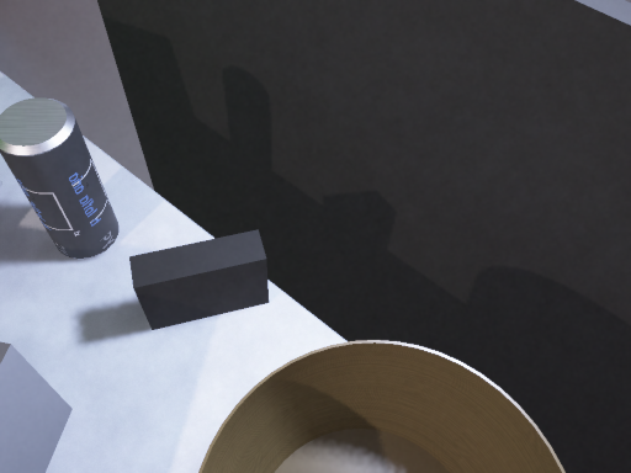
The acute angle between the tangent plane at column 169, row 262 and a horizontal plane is 0 deg.
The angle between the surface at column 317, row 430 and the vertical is 26 deg.
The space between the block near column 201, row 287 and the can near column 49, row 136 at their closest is 2.4 inches.
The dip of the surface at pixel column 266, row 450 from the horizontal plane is 70 deg.
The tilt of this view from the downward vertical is 34 deg.
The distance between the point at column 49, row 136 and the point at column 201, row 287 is 5.6 inches.
